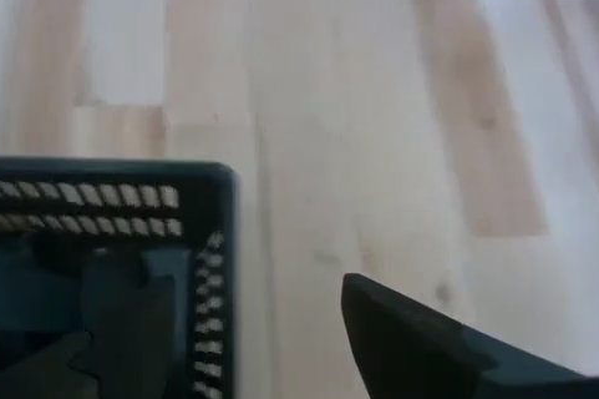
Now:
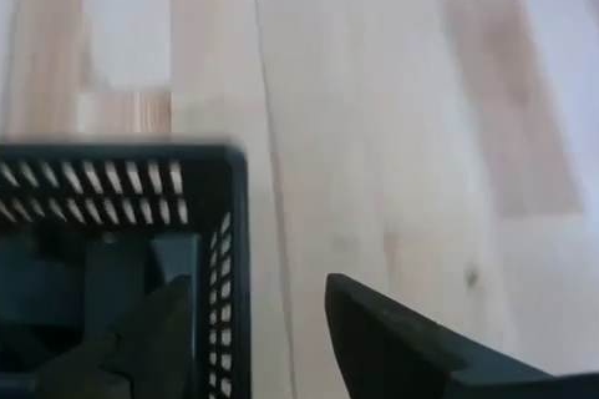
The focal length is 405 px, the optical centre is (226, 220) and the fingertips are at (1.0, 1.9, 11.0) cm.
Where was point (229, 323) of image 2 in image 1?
[219, 335]
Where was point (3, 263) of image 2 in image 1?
[0, 272]
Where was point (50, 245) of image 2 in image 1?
[46, 254]
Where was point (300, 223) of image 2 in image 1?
[285, 239]
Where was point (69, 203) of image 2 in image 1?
[66, 216]
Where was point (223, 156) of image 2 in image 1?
[214, 173]
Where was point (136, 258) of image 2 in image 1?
[129, 270]
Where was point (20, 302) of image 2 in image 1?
[18, 310]
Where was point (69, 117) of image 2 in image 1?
[65, 134]
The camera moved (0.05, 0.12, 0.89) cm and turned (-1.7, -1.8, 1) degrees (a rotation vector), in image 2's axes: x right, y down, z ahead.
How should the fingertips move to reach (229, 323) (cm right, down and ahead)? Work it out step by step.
Match in image 1: (219, 335)
Lens distortion: small
Corrected for the turn = (219, 335) rotated by (1.7, 1.8, -1) degrees = (234, 322)
Shift in x = 234 - 229 = 5 px, too small to triangulate
Depth by eye ≈ 12.3 cm
Right of the camera = (x - centre x) · depth / focal length = (229 - 226) · 12.3 / 405 = 0.1 cm
Down from the camera = (y - centre y) · depth / focal length = (323 - 220) · 12.3 / 405 = 3.1 cm
Offset = (right, down, depth) - fingertips = (0.1, 3.1, 12.3) - (1.0, 1.9, 11.0) = (-0.9, 1.2, 1.3) cm
Would closing now pinch that exact spot? maybe
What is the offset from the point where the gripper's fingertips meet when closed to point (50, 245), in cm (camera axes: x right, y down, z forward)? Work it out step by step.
Match in image 1: (46, 254)
Lens distortion: small
Corrected for the turn = (46, 254) rotated by (1.7, 1.8, -1) degrees = (62, 245)
Shift in x = 62 - 50 = 12 px
Pixels from centre = 62 - 226 = -164 px
Depth = (focal length · move right - pixels from centre · move ahead) / shift = (405 · 0.05 - (-164) · 0.89) / 12 = (20.25 - (-145.96)) / 12 = 166.21 / 12 = 13.9 cm
Right of the camera = (x - centre x) · depth / focal length = (50 - 226) · 13.9 / 405 = -6.0 cm
Down from the camera = (y - centre y) · depth / focal length = (245 - 220) · 13.9 / 405 = 0.9 cm
Offset = (right, down, depth) - fingertips = (-6.0, 0.9, 13.9) - (1.0, 1.9, 11.0) = (-7.0, -1.0, 2.9) cm
Would closing now pinch that exact spot? no
